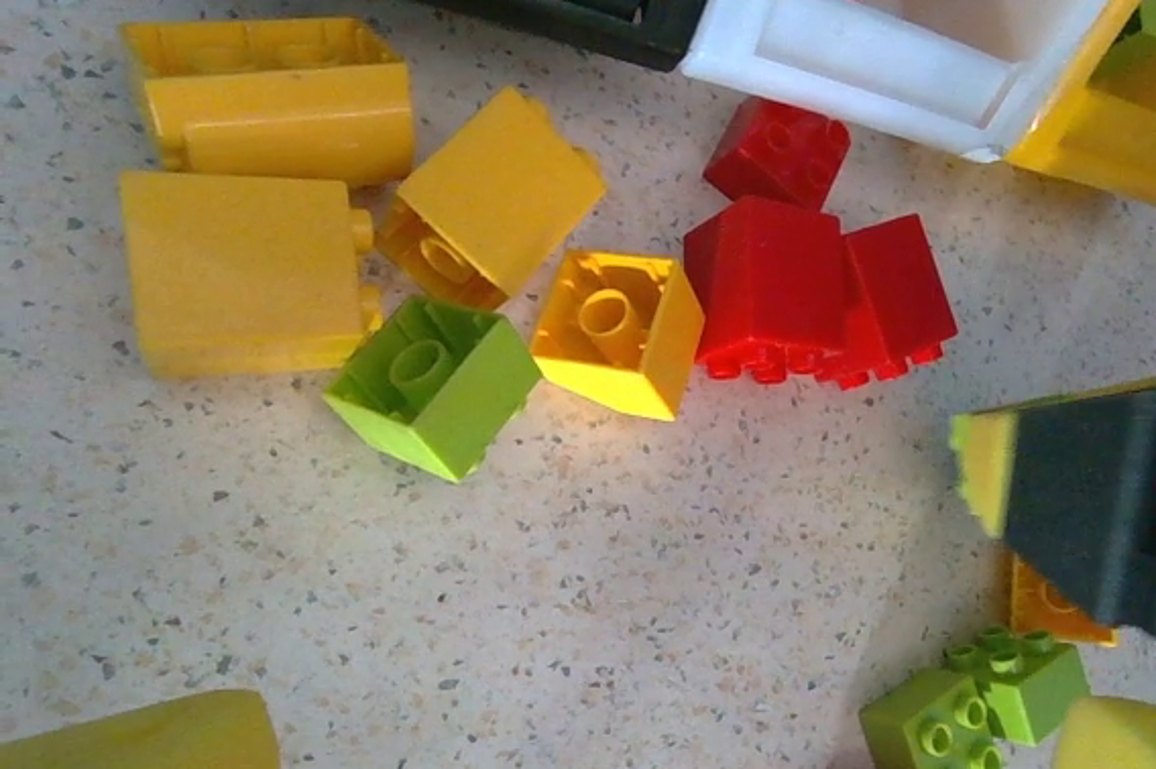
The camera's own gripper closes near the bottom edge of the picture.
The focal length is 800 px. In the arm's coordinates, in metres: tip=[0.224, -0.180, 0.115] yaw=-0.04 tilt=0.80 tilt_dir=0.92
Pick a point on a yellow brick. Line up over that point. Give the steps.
Yellow brick: pixel (481, 212)
Spot straight below the gripper: (433, 651)
Gap right in the picture ≈ -0.004 m
Gap up in the picture ≈ 0.093 m
Picture right, in the arm's axes = (cos(yaw), sin(yaw)) = (cos(-0.04), sin(-0.04)) = (0.999, -0.040)
Picture up, in the arm's axes = (-sin(yaw), cos(yaw)) = (0.040, 0.999)
Move = gap right × picture right + gap up × picture up = -0.004 × (0.999, -0.040) + 0.093 × (0.040, 0.999) = (0.000, 0.093) m
New position = tip + move = (0.224, -0.180) + (0.000, 0.093) = (0.224, -0.087) m
Distance to move = √(0.000² + 0.093²) = 0.093 m
Lined up before the move (within 0.02 m)? 0.093 ≥ 0.02, so no
